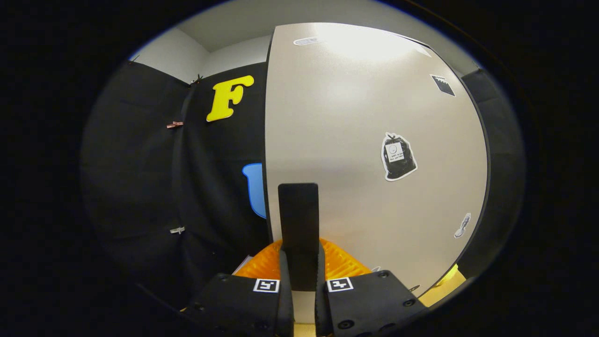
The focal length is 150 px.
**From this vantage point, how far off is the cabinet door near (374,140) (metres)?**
Depth: 0.130 m.

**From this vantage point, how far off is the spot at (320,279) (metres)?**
Depth: 0.068 m.

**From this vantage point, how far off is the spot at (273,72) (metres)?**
Depth: 0.142 m.

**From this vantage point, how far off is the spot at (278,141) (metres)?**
Depth: 0.140 m.

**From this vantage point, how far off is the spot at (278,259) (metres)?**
Depth: 0.097 m.

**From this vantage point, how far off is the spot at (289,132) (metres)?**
Depth: 0.139 m.

